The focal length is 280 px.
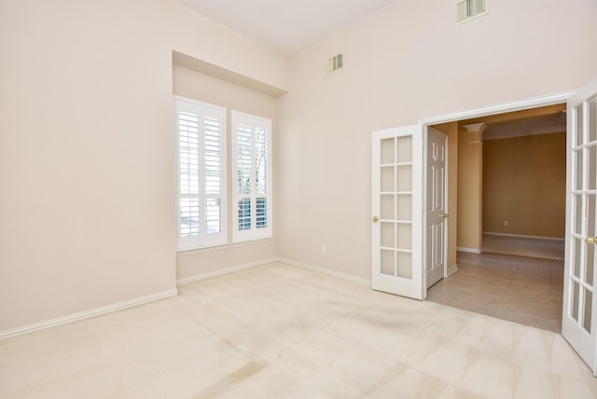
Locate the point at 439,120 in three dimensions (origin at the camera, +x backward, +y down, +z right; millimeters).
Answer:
(-3246, -914, 1639)

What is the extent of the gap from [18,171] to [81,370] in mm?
1903

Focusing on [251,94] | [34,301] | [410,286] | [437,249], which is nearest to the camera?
[34,301]

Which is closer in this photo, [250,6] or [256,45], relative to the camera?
[250,6]

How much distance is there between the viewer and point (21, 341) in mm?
2512

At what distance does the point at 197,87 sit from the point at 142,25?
101 cm

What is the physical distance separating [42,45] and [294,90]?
3309mm

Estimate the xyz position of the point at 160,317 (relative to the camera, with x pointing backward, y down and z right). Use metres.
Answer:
(-2.99, 1.26, -1.47)

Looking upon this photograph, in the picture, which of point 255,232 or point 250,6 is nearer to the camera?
point 250,6

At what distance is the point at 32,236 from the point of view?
2.68 metres

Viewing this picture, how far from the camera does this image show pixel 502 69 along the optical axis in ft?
9.23

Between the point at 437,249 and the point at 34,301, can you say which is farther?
the point at 437,249

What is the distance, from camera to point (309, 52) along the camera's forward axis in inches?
183

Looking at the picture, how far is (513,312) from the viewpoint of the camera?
3.05 meters

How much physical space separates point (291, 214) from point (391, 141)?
86.5 inches

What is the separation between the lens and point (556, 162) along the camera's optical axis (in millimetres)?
7688

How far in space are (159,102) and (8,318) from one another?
8.71 ft

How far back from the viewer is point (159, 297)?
11.4 feet

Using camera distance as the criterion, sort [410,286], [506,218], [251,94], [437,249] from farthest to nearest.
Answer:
1. [506,218]
2. [251,94]
3. [437,249]
4. [410,286]

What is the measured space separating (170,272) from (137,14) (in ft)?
10.3

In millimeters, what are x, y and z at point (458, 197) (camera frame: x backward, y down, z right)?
(-6340, -53, 3623)

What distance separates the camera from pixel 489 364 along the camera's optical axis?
7.00 ft

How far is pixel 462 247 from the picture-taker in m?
6.34
